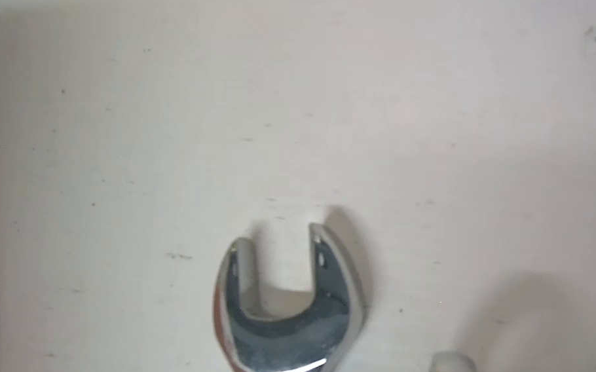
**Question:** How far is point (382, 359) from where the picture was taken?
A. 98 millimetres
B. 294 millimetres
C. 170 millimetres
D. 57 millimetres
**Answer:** A

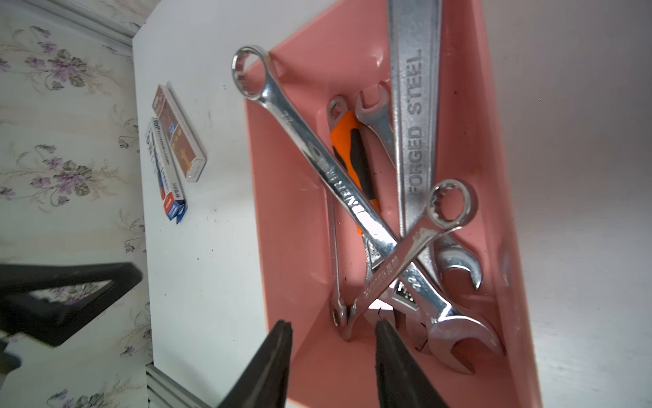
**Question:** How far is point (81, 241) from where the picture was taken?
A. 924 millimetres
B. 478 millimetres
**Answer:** B

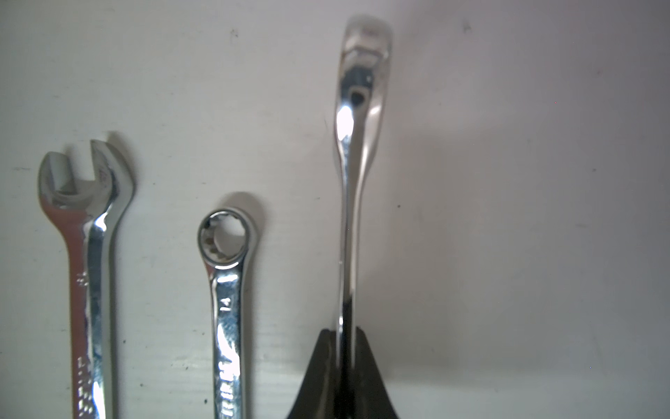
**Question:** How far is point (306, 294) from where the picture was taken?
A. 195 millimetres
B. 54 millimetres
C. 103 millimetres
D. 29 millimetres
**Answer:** C

